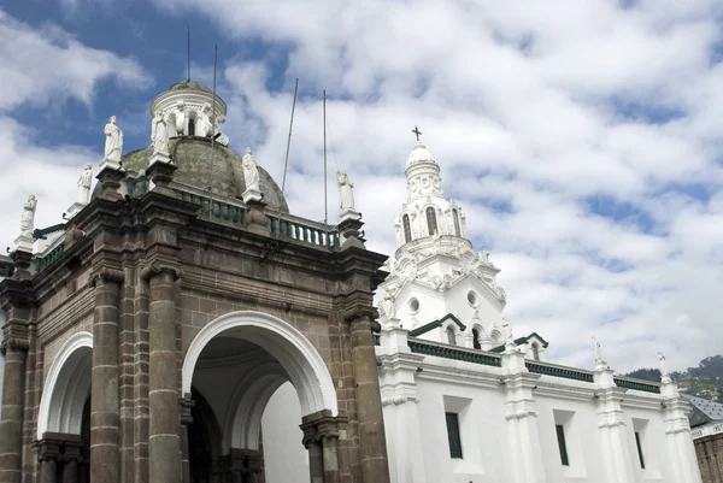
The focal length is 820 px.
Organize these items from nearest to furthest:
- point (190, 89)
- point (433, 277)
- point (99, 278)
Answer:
point (99, 278) → point (190, 89) → point (433, 277)

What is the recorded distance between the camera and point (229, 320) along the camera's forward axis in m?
16.2

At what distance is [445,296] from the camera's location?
44469 mm

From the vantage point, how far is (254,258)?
17.0 m

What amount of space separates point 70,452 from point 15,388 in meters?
1.85

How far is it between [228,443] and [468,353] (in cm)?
1136

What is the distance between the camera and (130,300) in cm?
1494

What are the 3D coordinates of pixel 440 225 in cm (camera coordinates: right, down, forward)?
(461, -92, 4803)

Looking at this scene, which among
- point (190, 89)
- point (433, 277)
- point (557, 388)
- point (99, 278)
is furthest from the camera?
point (433, 277)

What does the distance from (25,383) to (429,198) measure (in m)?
33.9

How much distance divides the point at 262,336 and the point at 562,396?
1799 centimetres

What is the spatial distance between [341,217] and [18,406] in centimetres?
801

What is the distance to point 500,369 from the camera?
30.0m

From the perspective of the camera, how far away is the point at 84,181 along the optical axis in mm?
18016

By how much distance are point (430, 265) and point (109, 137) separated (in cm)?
3172

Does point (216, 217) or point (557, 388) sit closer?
point (216, 217)

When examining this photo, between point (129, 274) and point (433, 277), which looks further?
point (433, 277)

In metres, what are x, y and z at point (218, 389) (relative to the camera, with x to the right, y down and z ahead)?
(-3.60, 3.74, 20.72)

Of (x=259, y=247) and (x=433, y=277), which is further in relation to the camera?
(x=433, y=277)

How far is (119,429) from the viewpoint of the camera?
14.1 m

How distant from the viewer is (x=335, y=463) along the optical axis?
16.6 meters

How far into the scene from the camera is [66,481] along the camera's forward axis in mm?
16812

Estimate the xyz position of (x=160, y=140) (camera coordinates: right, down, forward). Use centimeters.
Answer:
(-393, -198, 1609)
